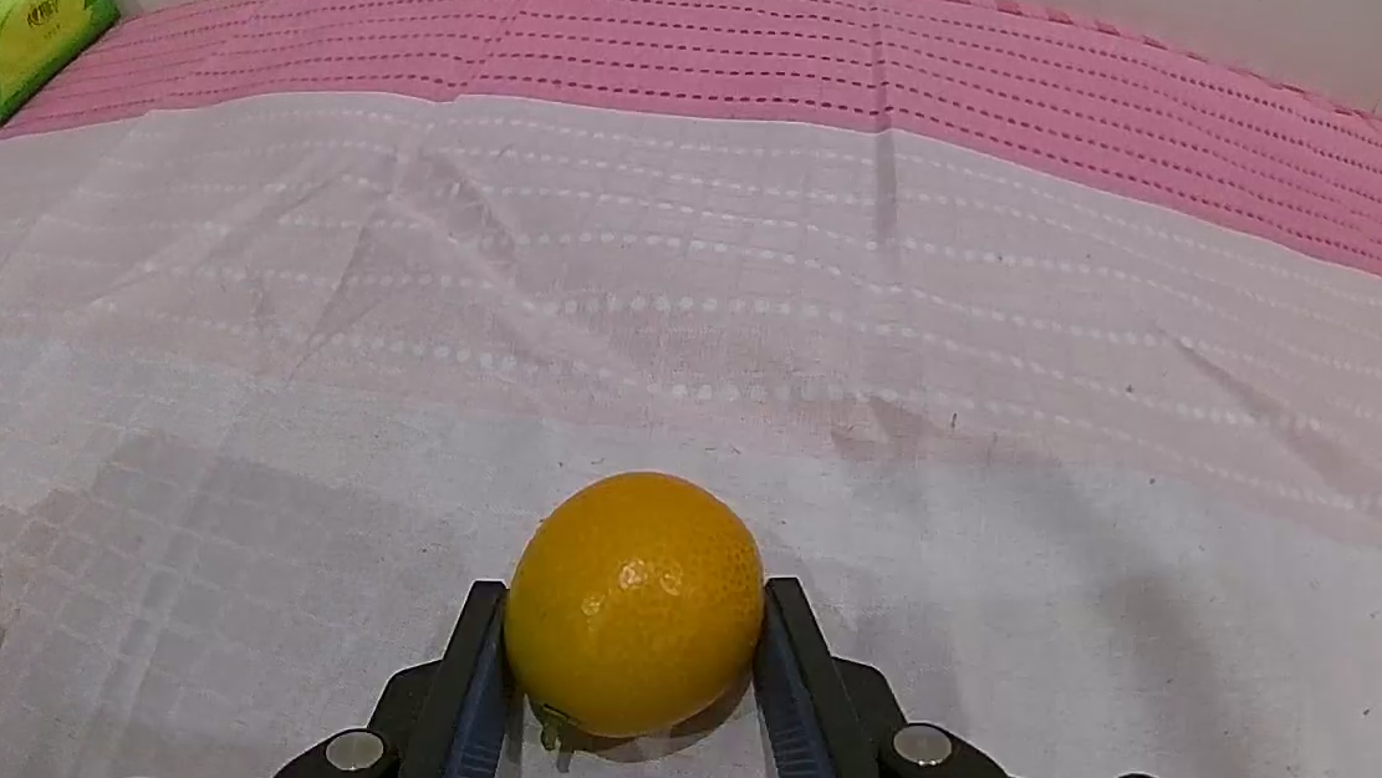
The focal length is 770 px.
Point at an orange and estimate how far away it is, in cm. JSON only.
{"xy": [632, 610], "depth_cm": 9.7}
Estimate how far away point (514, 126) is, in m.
0.230
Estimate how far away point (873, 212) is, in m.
0.196
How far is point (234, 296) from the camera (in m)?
0.185
